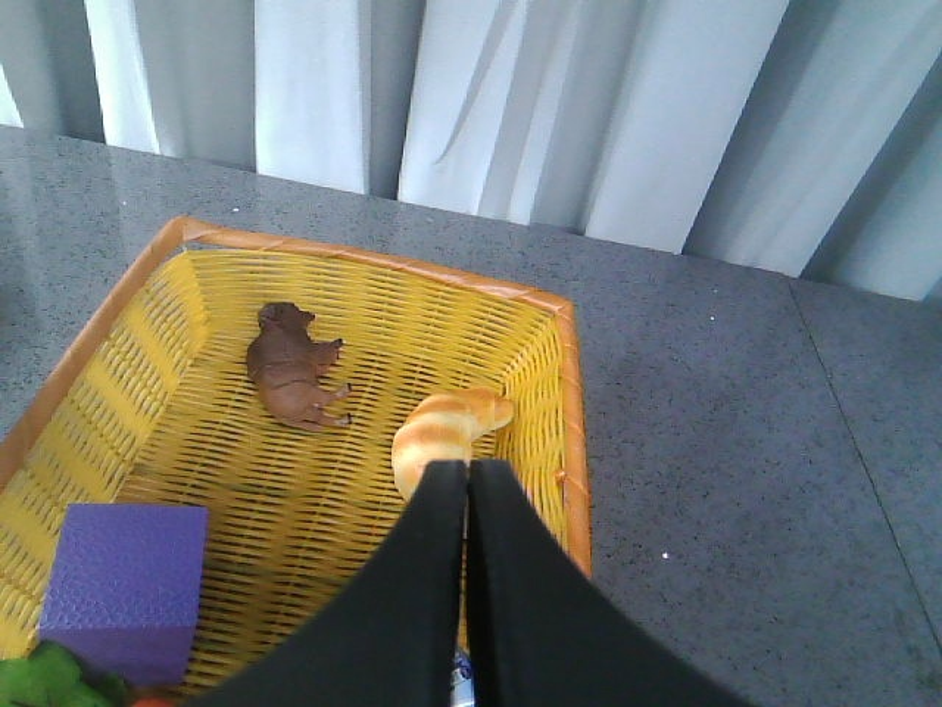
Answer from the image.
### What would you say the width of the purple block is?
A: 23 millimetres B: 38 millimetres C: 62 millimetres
C

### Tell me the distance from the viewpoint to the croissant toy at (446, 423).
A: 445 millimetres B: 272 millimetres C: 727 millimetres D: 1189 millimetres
A

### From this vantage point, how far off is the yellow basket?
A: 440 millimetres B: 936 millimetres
A

